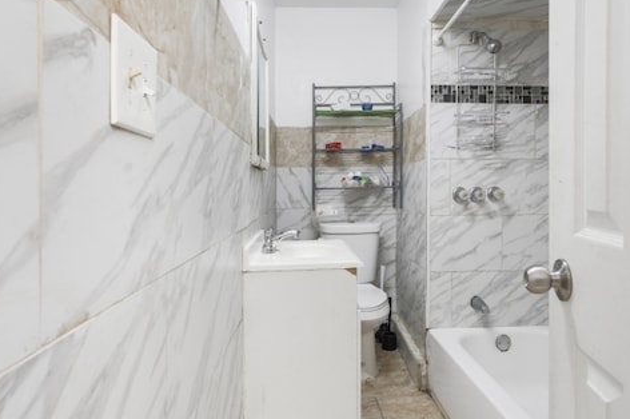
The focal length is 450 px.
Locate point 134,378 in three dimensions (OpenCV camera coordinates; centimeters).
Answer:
(-25, 23, 62)

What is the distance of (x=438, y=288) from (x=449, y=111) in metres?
0.94

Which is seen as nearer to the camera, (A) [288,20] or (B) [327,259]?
(B) [327,259]

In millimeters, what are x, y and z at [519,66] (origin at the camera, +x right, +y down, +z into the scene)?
(1086, -756, 2365)

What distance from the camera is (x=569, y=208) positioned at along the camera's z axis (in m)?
0.75

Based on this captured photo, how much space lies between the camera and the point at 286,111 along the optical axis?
3159 mm

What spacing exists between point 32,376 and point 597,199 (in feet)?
2.44

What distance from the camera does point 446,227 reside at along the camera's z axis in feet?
7.72

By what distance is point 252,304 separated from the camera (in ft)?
5.01

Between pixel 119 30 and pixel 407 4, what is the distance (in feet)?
8.62

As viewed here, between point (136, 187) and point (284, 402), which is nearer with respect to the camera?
point (136, 187)

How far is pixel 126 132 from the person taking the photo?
24.1 inches

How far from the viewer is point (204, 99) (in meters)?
1.03

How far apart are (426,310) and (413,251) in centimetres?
43

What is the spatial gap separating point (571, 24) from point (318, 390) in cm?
127

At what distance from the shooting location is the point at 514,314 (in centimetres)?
234

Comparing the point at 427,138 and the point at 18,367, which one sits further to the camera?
the point at 427,138

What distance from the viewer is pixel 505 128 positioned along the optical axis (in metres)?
2.36

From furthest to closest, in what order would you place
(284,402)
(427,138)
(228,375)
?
(427,138) → (284,402) → (228,375)

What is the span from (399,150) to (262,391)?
2003 millimetres

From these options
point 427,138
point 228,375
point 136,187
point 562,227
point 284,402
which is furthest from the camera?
point 427,138

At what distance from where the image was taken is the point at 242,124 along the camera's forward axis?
156cm

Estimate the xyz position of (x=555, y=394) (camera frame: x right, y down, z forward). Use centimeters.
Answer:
(44, 34, 78)
